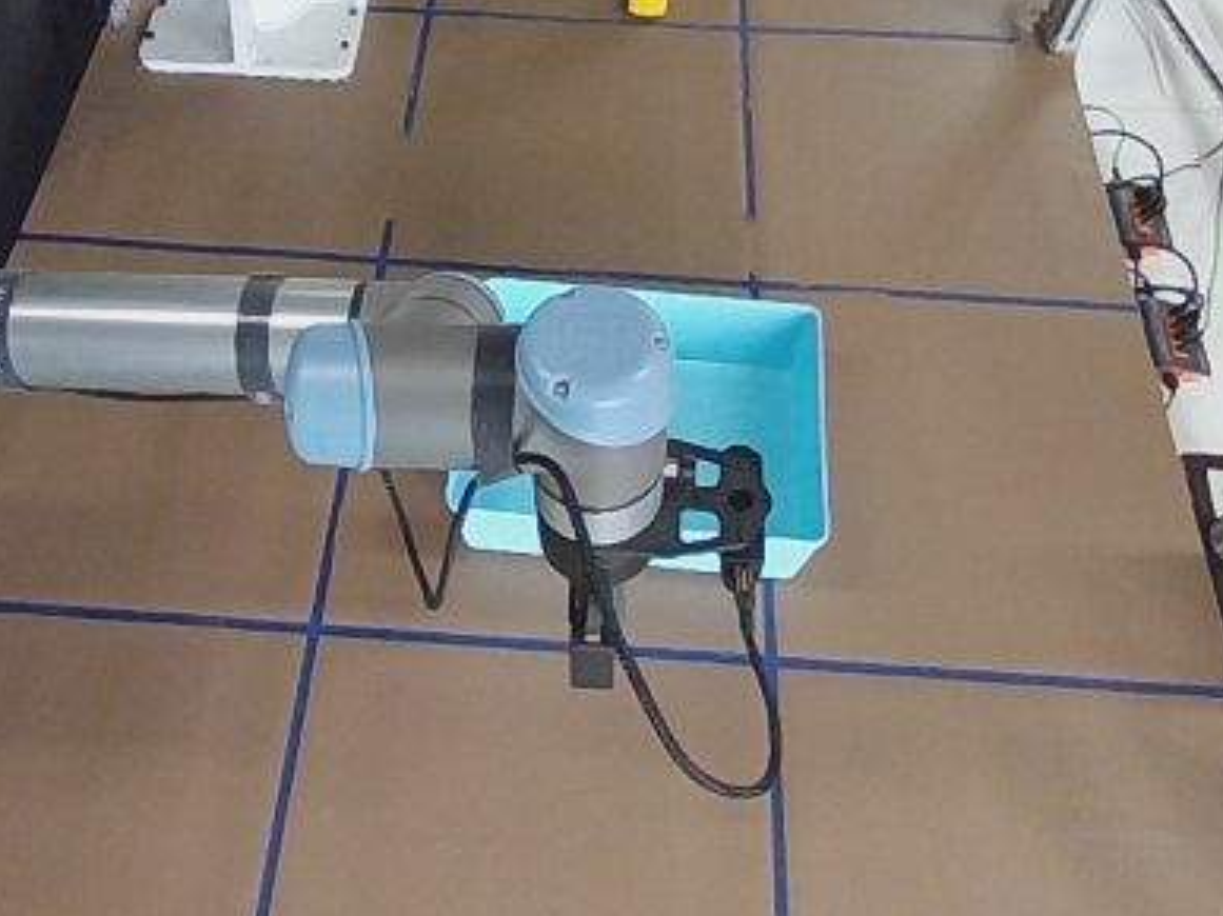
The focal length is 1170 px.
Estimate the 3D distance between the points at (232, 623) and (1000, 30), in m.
1.142
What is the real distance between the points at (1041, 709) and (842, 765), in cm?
18.1
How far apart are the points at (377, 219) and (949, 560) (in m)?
0.679
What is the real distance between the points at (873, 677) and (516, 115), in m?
0.736
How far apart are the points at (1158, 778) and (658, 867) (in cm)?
41.8
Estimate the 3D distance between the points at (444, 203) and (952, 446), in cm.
59.0
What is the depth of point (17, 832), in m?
0.930
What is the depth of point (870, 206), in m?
1.301
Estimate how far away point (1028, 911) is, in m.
0.895
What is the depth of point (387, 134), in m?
1.359
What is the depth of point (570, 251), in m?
1.261
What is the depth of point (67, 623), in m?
1.027
